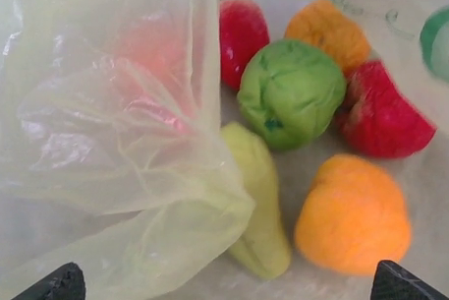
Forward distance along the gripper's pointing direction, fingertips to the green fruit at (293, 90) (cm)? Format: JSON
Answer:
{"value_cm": 15.9}
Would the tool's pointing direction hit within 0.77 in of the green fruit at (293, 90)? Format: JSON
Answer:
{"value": false}
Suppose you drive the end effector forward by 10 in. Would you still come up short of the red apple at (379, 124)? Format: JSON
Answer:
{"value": false}
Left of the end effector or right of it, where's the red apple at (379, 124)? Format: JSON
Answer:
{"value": "right"}
